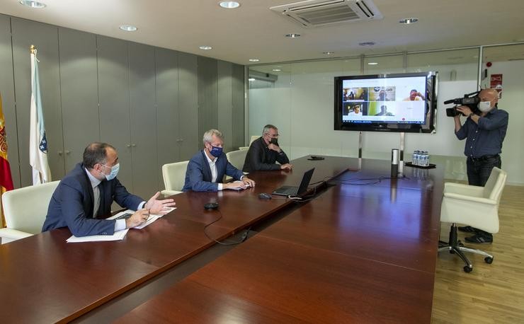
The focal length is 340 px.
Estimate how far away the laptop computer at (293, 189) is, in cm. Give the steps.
Edge pixels: (272, 194), (315, 168)
Physical size ≈ 40.5 cm
Apparent size = √((315 − 272)² + (194 − 168)²) = 50 px
Depth = focal length × physical size / apparent size = 340 × 40.5 / 50 = 275.4 cm
